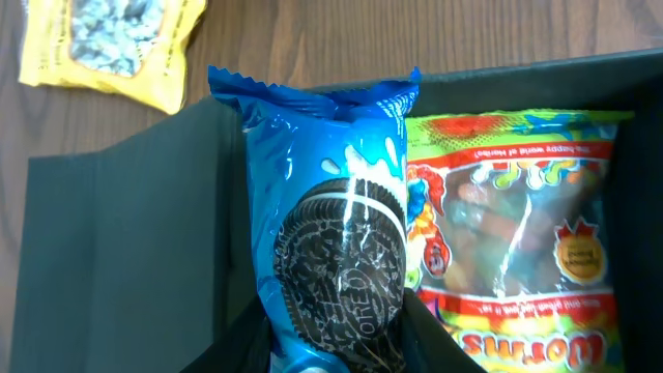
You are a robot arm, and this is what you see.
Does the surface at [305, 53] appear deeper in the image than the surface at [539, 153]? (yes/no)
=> Yes
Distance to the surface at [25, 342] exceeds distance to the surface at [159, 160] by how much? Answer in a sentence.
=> I'd say 73 mm.
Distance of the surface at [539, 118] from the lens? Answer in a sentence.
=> The camera is 164 mm from the surface at [539, 118].
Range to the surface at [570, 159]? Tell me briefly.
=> Estimated at 158 mm.
